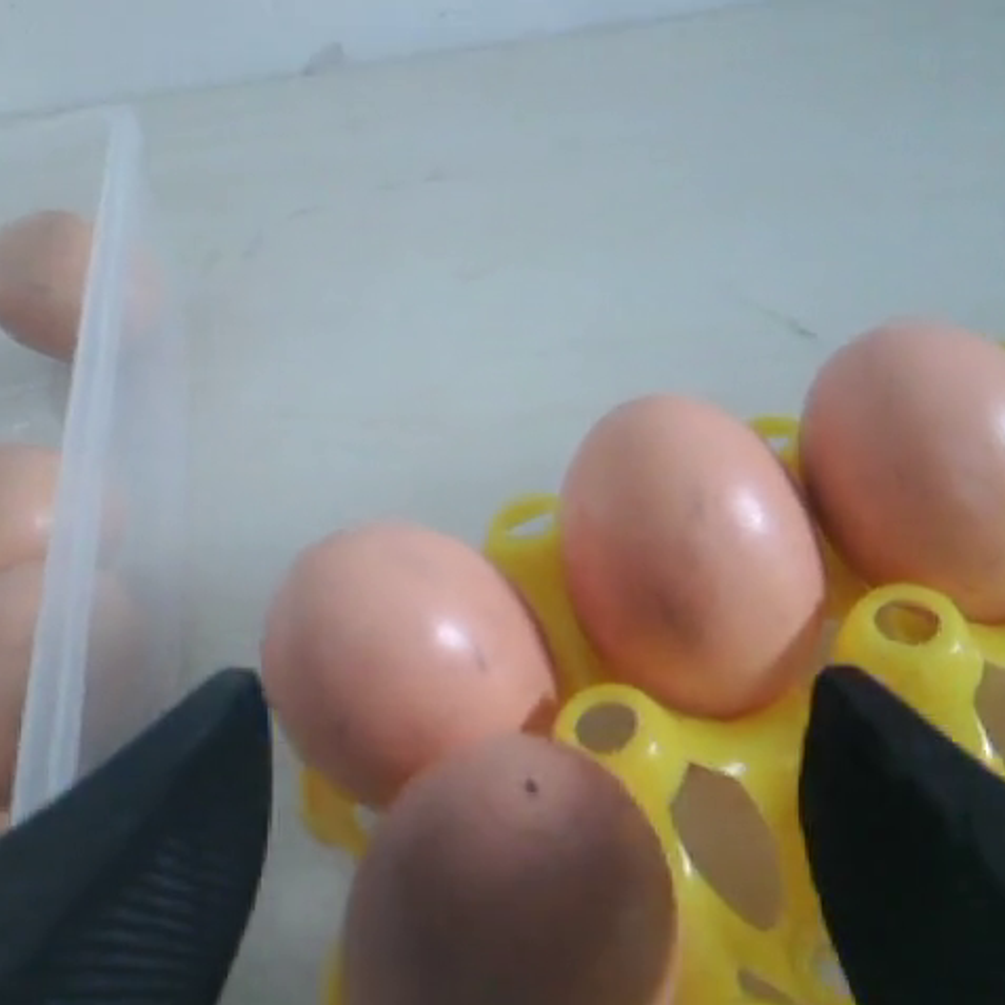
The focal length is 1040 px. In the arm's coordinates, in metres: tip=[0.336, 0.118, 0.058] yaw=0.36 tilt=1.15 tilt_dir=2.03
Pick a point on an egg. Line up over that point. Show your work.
Egg: at (508, 888)
Spot straight below the gripper: (627, 969)
Offset right in the image ≈ -0.001 m
Offset up in the image ≈ -0.022 m, ignoring height (the point only appears above the landing spot because of the viewpoint)
Image right, in the arm's axes = (cos(yaw), sin(yaw)) = (cos(0.36), sin(0.36)) = (0.936, 0.352)
Image up, in the arm's axes = (-sin(yaw), cos(yaw)) = (-0.352, 0.936)
Move = offset right · image right + offset up · image up = -0.001 · (0.936, 0.352) + (-0.022) · (-0.352, 0.936) = (0.007, -0.021) m
New position = tip + move = (0.336, 0.118) + (0.007, -0.021) = (0.343, 0.097) m
Length of the move = √(0.007² + (-0.021)²) = 0.022 m
Lined up to begin with (within 0.02 m)? 0.022 ≥ 0.02, so no
